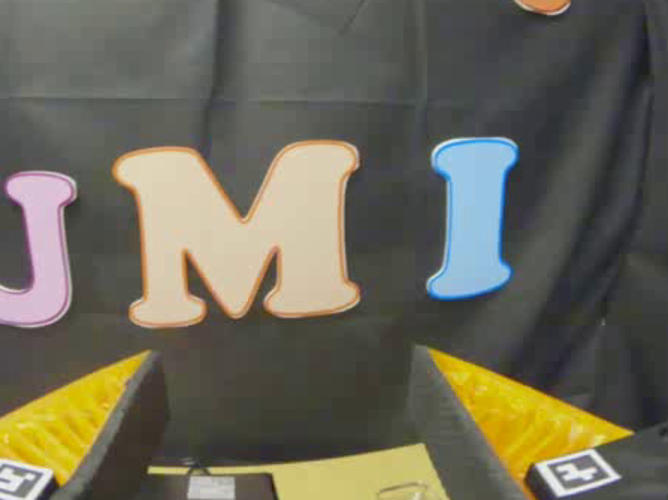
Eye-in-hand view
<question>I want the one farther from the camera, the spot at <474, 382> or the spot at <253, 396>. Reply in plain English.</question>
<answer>I think the spot at <253, 396>.</answer>
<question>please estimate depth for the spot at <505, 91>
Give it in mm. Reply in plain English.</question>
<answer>It's roughly 756 mm from the lens.</answer>
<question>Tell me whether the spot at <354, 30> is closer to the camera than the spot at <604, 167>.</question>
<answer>yes</answer>
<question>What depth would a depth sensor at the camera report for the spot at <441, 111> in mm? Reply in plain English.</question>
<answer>It's about 737 mm away.</answer>
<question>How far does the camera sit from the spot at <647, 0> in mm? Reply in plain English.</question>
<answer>759 mm.</answer>
